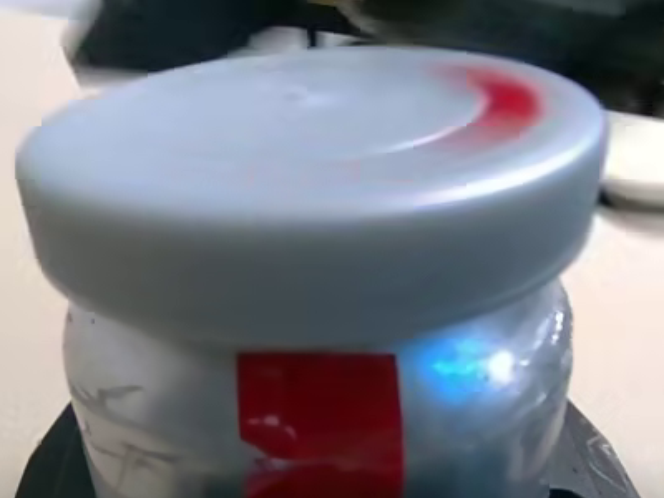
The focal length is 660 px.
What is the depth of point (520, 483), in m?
0.07
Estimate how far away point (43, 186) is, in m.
0.06
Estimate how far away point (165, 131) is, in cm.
7.2
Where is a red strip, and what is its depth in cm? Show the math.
Pixel: (321, 454)
Endpoints: (248, 478), (402, 478)
Size in pixels = 402 - 248 = 154 px
True size: about 1.5 cm
Depth = focal length * true size / size in pixels = 660 * 1.5 / 154 = 6.4 cm
